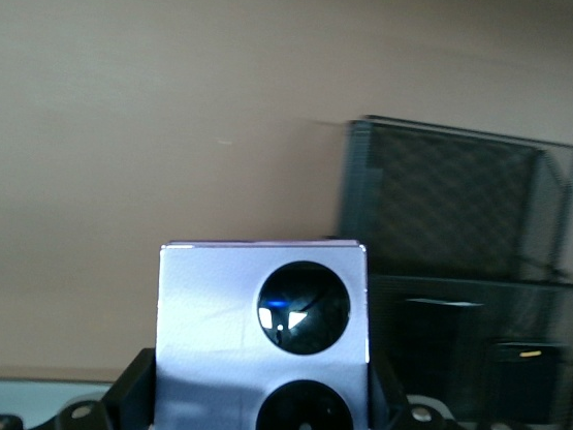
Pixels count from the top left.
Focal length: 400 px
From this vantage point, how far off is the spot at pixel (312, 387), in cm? 14.0 cm
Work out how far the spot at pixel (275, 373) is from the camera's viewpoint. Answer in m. 0.145 m
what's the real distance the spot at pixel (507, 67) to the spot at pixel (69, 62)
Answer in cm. 48.6 cm
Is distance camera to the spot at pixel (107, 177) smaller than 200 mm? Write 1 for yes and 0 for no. 0
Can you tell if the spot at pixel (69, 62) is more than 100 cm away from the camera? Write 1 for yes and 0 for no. 0
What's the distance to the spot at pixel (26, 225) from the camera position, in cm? 43.7 cm
